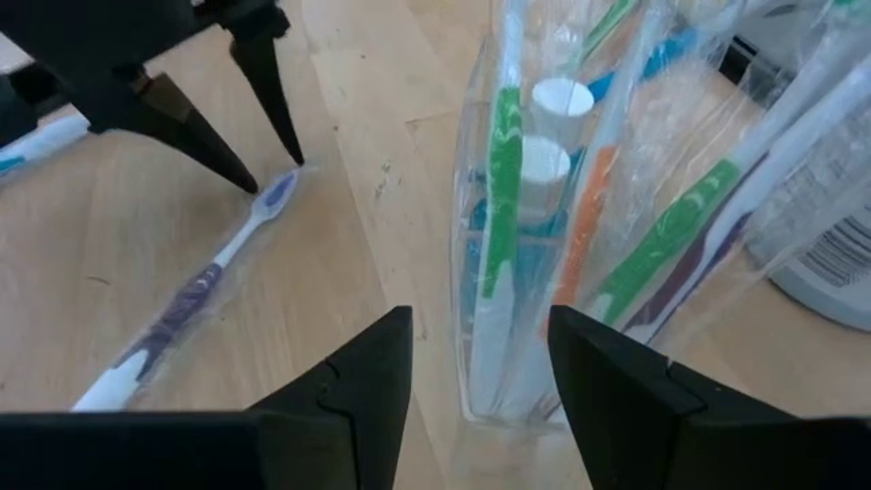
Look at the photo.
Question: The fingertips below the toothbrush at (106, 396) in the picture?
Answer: No.

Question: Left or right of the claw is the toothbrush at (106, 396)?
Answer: Hmm, left.

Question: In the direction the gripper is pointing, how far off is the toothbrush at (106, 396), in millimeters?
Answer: That'd be 51 mm.

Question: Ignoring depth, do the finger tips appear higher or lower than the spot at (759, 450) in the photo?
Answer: The finger tips are higher in the photo.

